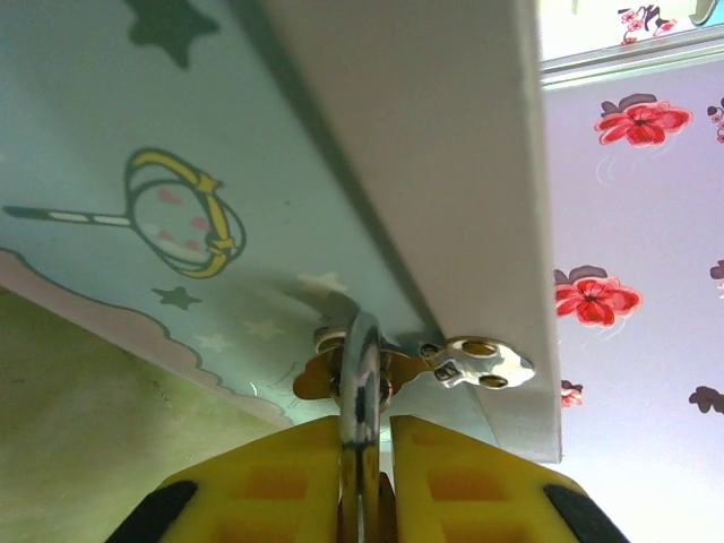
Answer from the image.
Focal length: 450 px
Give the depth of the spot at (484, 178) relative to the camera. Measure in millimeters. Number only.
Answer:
51
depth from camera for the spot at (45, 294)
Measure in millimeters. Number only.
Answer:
76
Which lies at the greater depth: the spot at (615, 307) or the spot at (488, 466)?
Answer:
spot at (615, 307)
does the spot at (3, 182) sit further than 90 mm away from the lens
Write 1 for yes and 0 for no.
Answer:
0
